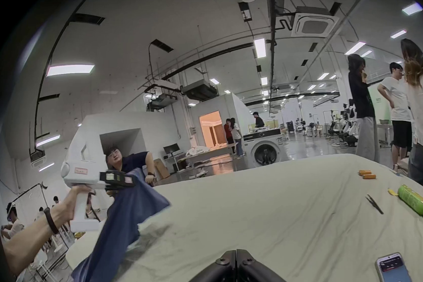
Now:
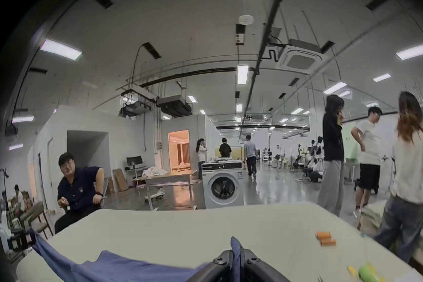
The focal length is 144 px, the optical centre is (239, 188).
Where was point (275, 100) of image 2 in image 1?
[298, 68]
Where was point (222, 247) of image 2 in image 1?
[281, 186]
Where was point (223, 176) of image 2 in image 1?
[264, 144]
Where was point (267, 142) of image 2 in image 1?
[298, 112]
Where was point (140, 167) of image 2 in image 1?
[178, 153]
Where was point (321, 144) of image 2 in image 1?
[353, 106]
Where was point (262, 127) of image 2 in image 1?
[291, 97]
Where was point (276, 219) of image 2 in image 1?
[322, 165]
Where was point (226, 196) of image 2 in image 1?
[269, 163]
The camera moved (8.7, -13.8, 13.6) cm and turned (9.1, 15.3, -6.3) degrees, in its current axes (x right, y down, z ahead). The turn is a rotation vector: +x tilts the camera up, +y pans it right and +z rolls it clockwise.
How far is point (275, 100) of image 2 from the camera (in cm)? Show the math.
Match in image 1: (298, 68)
Lens distortion: too large to triangulate
Depth ≈ 780.1 cm
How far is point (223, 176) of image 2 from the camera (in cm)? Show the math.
Match in image 1: (264, 144)
Lens distortion: small
Without the rotation = (264, 144) rotated by (-9.1, -15.3, 6.3) degrees = (228, 169)
Shift in y = 169 - 176 = -7 px, too small to triangulate
Depth ≈ 211.9 cm
